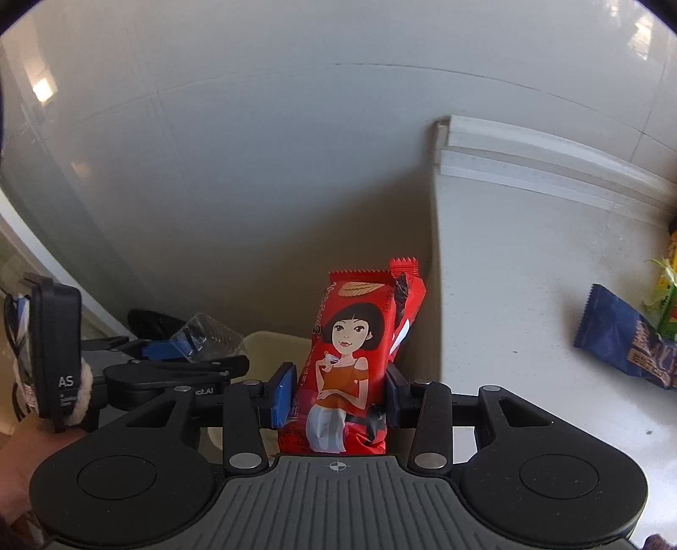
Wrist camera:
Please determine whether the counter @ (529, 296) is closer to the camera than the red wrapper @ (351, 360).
nope
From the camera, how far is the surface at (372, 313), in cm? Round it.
13 cm
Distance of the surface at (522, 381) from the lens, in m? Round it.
0.19 m
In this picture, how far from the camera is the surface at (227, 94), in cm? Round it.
29 cm
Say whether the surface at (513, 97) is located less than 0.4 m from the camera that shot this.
yep
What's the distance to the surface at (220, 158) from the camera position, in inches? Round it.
14 in
